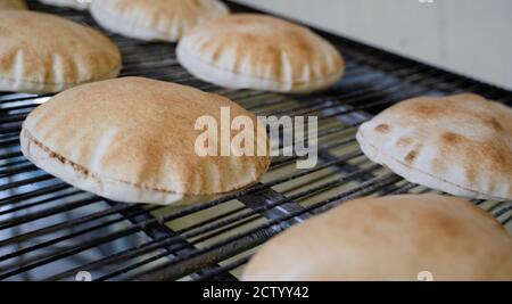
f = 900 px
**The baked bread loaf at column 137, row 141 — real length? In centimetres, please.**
16.5 cm

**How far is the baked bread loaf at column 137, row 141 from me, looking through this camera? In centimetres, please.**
58.9 cm

